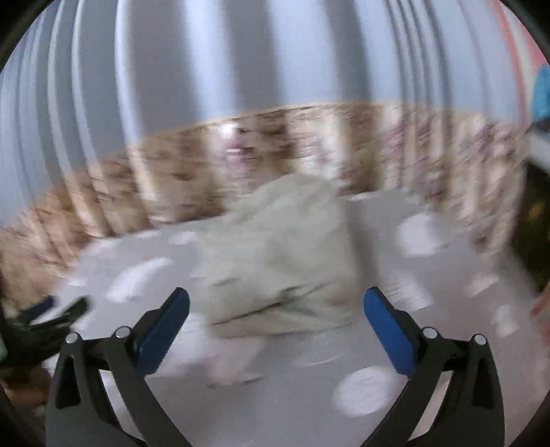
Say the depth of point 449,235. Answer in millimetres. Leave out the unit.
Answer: 329
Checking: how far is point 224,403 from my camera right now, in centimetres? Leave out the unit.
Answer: 16.4
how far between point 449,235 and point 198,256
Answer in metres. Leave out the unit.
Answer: 0.527
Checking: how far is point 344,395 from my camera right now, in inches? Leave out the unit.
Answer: 6.1
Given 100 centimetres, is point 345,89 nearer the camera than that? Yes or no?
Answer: yes
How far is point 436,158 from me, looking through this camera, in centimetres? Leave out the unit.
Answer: 49.9
